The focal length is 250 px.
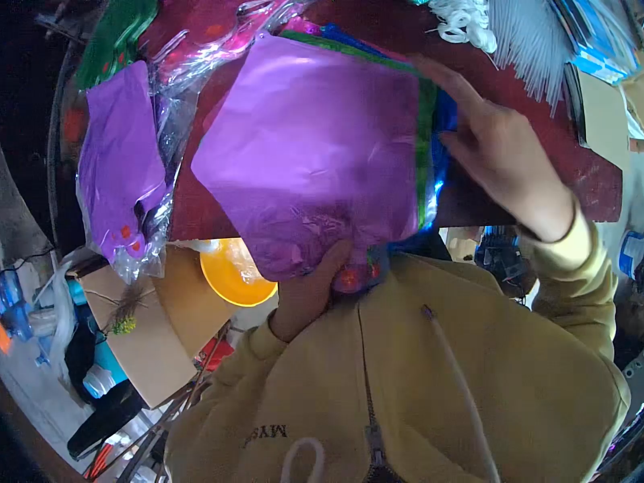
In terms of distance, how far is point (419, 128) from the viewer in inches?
7.80

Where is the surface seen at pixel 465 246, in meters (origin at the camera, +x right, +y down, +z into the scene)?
(0.363, 0.014, 0.555)

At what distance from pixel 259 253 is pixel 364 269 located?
10.3 cm

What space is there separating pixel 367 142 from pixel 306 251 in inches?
4.54

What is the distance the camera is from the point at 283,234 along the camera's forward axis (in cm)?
23.5

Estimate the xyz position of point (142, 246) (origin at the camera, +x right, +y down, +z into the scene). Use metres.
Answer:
(-0.219, 0.006, 0.241)

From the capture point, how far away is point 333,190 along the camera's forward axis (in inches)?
8.89

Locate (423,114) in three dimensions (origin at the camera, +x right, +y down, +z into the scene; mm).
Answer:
(93, -119, 194)

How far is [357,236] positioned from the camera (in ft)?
0.758

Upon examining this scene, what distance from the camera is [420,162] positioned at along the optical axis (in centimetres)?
20.5

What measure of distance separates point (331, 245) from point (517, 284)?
58.9cm

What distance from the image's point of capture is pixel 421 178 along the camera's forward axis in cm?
20.8

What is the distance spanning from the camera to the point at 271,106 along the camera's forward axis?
205mm

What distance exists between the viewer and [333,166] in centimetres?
22.0

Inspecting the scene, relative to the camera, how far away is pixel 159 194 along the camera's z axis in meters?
0.238

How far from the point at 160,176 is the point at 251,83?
14.4 cm
